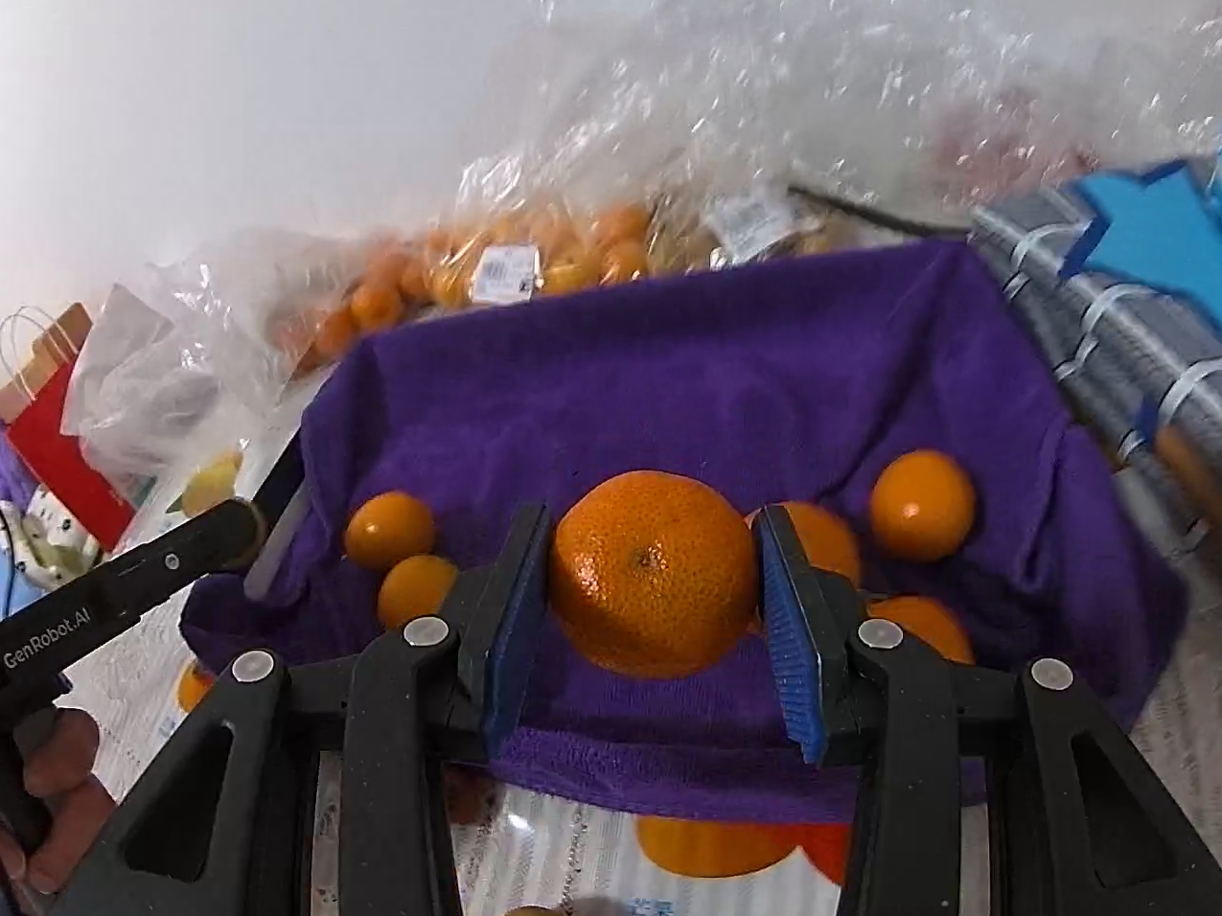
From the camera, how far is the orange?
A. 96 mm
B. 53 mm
A
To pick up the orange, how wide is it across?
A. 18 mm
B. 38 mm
B
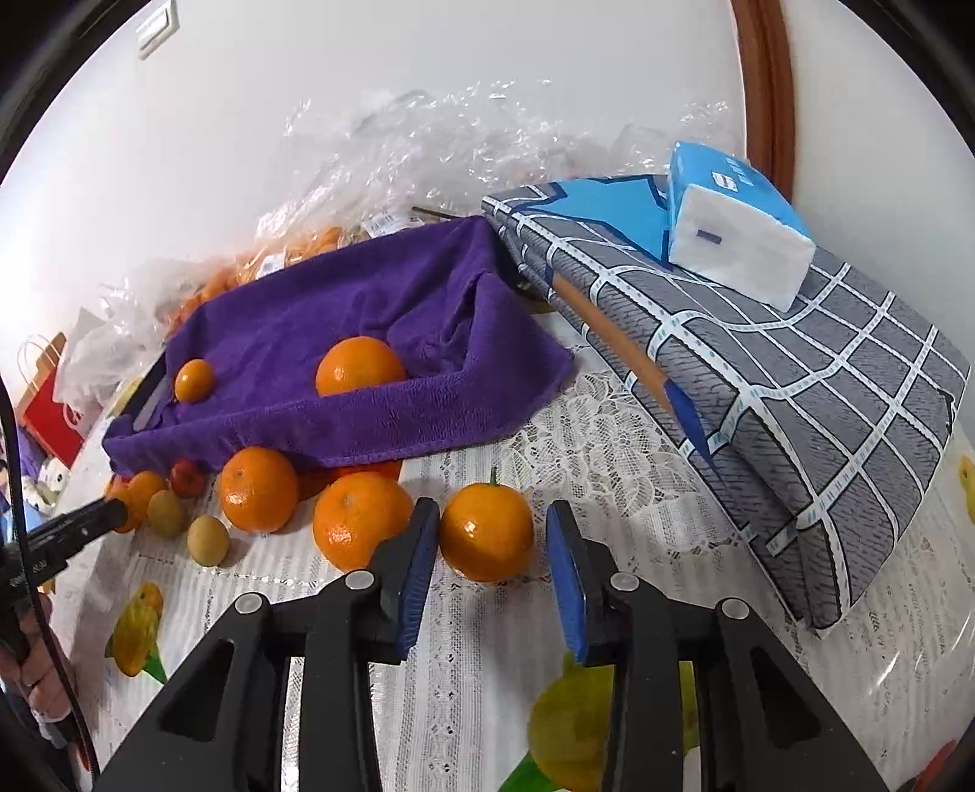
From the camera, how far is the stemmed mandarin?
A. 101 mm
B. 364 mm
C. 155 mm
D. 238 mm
A
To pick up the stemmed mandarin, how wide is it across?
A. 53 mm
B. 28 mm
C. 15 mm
B
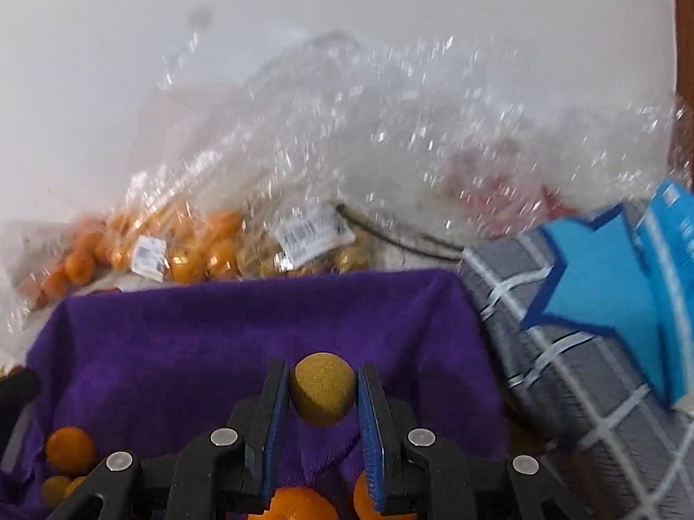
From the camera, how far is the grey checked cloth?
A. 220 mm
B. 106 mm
B
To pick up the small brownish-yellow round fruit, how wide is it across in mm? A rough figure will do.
20 mm.
